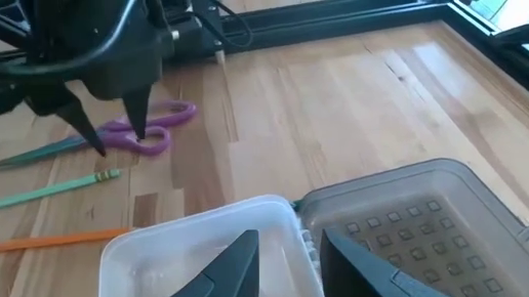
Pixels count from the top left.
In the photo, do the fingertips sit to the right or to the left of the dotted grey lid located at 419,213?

Left.

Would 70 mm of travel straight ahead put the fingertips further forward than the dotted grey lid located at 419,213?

No.

